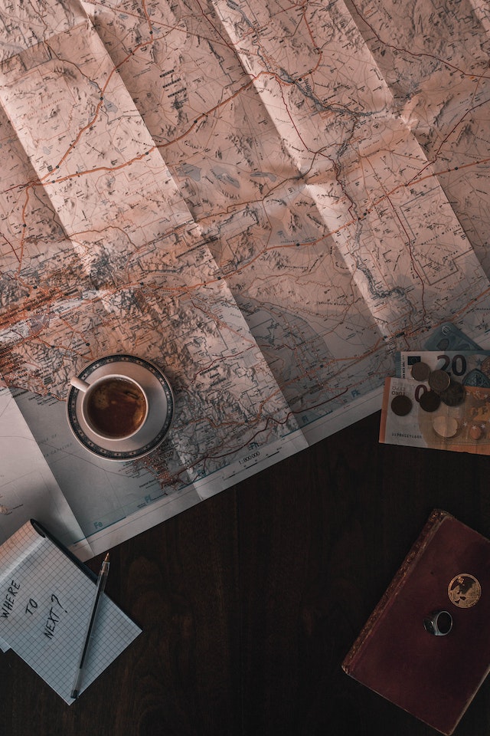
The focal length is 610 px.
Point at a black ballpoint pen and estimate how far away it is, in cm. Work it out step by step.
Location: (91, 624)
Opposite edges: (74, 698), (108, 552)
Apparent span = √((108 - 74)² + (698 - 552)²) = 150 px
Actual span ≈ 15.4 cm
Distance from the camera = focal length × actual span / apparent span = 610 × 15.4 / 150 = 62.6 cm
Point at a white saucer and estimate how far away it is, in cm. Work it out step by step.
Location: (154, 414)
Opposite edges: (100, 457), (149, 363)
Apparent span = √((149 - 100)² + (457 - 363)²) = 106 px
Actual span ≈ 10.7 cm
Distance from the camera = focal length × actual span / apparent span = 610 × 10.7 / 106 = 61.6 cm
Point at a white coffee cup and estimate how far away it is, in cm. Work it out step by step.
Location: (112, 405)
Opposite edges: (70, 381), (144, 423)
Apparent span = √((144 - 70)² + (423 - 381)²) = 85 px
Actual span ≈ 8.5 cm
Distance from the camera = focal length × actual span / apparent span = 610 × 8.5 / 85 = 61.0 cm
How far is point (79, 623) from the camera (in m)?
0.636
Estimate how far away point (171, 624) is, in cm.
64.8
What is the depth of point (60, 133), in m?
0.638
